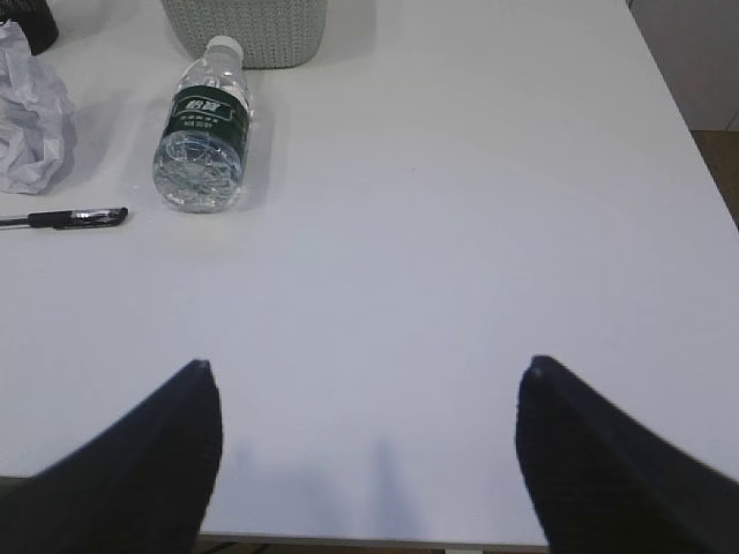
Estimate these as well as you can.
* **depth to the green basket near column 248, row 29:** 0.504 m
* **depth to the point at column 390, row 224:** 0.431 m
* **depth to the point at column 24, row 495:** 0.072 m
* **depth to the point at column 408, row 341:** 0.369 m
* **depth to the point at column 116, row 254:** 0.408 m
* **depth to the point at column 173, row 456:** 0.094 m
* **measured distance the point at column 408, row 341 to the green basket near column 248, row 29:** 0.319 m
